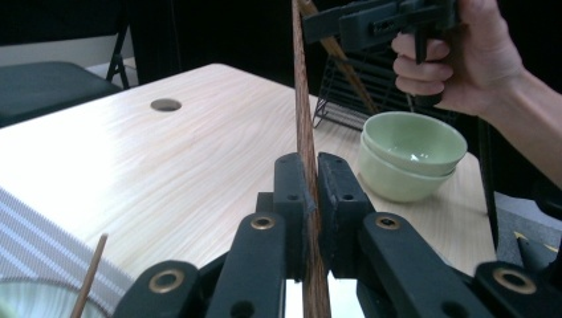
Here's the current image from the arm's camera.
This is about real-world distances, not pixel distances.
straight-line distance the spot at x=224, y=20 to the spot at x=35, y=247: 130 centimeters
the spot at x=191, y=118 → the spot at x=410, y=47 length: 34 centimeters
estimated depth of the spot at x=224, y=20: 132 centimeters
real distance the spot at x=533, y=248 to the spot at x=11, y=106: 209 centimeters
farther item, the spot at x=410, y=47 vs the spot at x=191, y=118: the spot at x=191, y=118
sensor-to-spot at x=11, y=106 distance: 79 centimeters
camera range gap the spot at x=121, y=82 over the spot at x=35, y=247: 86 centimeters
